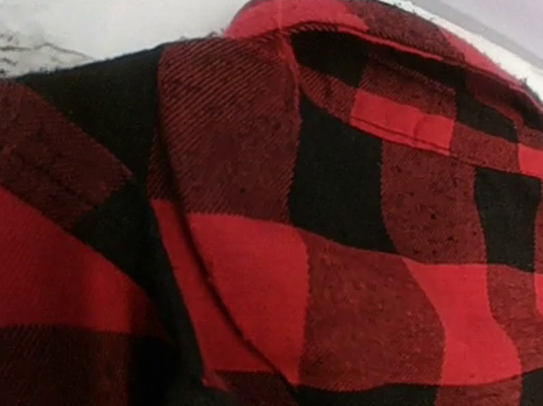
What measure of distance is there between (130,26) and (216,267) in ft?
0.26

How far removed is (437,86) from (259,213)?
0.08 meters

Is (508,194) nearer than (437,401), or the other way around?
(437,401)

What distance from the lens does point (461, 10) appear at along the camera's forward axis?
0.23 meters

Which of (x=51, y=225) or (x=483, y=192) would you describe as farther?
(x=483, y=192)

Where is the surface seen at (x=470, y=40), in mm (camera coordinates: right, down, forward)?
(94, -83, 203)

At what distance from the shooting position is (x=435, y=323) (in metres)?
0.11

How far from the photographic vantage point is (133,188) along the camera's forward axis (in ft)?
0.28

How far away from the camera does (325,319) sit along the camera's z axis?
0.10 metres

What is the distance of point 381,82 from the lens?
0.430 feet

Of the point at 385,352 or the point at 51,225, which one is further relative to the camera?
the point at 385,352

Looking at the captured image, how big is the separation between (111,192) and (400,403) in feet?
0.28

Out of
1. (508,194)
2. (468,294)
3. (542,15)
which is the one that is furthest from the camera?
(542,15)

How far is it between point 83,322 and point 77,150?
0.03m

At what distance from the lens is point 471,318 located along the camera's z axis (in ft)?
0.41

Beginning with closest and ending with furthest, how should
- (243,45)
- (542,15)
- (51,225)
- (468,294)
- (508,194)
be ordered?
(51,225) → (243,45) → (468,294) → (508,194) → (542,15)

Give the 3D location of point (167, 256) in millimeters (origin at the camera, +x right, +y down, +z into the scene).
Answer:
(-20, 10, 86)

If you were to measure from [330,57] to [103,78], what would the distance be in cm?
6.3

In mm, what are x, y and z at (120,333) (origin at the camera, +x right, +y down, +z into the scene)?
(-29, 24, 81)

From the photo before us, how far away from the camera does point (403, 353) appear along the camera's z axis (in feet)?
0.35

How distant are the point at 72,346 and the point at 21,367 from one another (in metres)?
0.01

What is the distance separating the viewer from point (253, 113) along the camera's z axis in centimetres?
9.8

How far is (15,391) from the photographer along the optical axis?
64 mm
